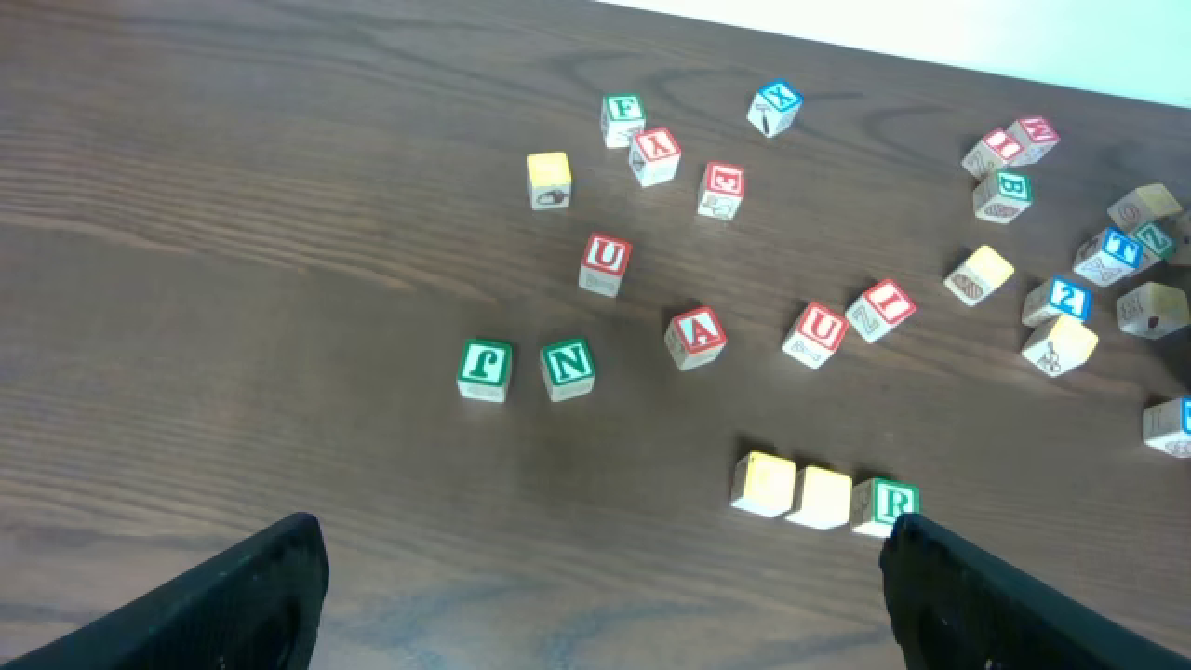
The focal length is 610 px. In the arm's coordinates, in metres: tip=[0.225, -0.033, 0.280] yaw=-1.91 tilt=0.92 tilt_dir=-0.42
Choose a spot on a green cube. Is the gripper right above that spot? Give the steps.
Green cube: at (886, 499)
Where the gripper would land: (538, 611)
Error right in the image: about 0.210 m
Error up in the image: about 0.064 m
Image right, in the arm's axes = (cos(yaw), sin(yaw)) = (cos(-1.91), sin(-1.91)) = (-0.333, -0.943)
Image up, in the arm's axes = (-sin(yaw), cos(yaw)) = (0.943, -0.333)
Move = error right * image right + error up * image up = 0.210 * (-0.333, -0.943) + 0.064 * (0.943, -0.333) = (-0.010, -0.219) m
Goal = tip + move = (0.225, -0.033) + (-0.010, -0.219) = (0.215, -0.252) m
Distance to move = sqrt((-0.010)^2 + (-0.219)^2) = 0.219 m
Lined up (within 0.02 m)? 0.219 >= 0.02, so no
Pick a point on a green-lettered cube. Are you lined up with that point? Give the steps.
Green-lettered cube: at (486, 365)
Where the gripper would land: (538, 611)
Error right in the image: about -0.041 m
Error up in the image: about 0.140 m
Image right, in the arm's axes = (cos(yaw), sin(yaw)) = (cos(-1.91), sin(-1.91)) = (-0.333, -0.943)
Image up, in the arm's axes = (-sin(yaw), cos(yaw)) = (0.943, -0.333)
Move = error right * image right + error up * image up = -0.041 * (-0.333, -0.943) + 0.140 * (0.943, -0.333) = (0.146, -0.008) m
Goal = tip + move = (0.225, -0.033) + (0.146, -0.008) = (0.371, -0.041) m
Distance to move = sqrt(0.146^2 + (-0.008)^2) = 0.146 m
Lined up (within 0.02 m)? 0.146 >= 0.02, so no
